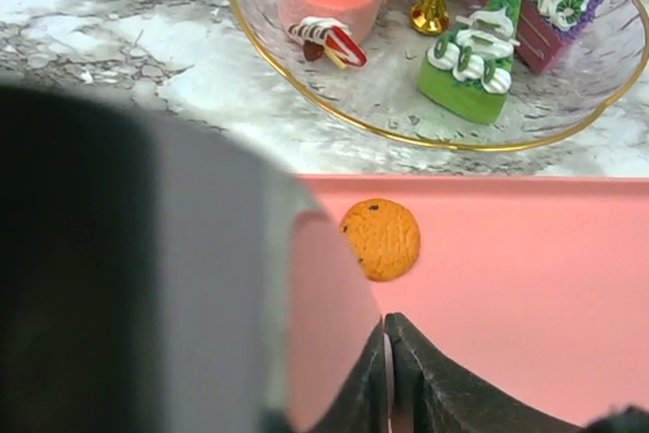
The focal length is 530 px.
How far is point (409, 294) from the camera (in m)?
0.257
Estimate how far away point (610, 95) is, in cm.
30.8
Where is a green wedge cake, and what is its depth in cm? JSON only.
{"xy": [467, 68], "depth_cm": 26.5}
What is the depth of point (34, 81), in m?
0.292
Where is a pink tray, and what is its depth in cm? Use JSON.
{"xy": [592, 295], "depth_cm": 26.5}
